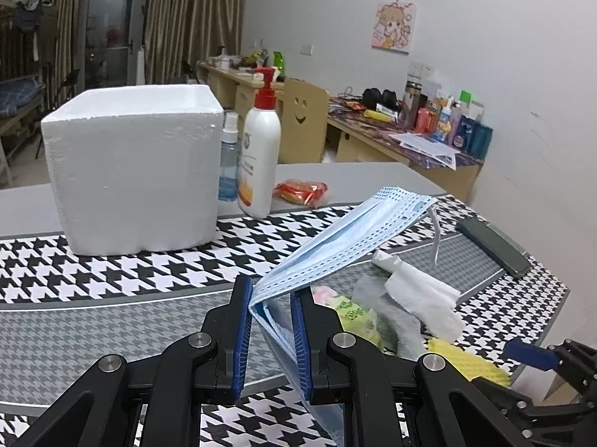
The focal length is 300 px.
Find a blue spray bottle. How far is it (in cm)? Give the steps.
Position in the image: (230, 159)
Edge pixels: (227, 201), (230, 112)
Size in pixels = √((230 - 227)² + (201 - 112)²) = 89 px
Actual size ≈ 13.2 cm
Depth = focal length · actual size / size in pixels = 300 · 13.2 / 89 = 44.5 cm
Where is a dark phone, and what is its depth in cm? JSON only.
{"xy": [497, 244], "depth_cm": 40.3}
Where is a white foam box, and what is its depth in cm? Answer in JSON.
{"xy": [133, 170], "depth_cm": 25.5}
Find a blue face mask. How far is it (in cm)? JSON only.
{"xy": [346, 236], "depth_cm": 12.0}
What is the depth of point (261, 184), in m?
0.38
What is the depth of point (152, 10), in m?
2.75
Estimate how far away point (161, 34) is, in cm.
295.3
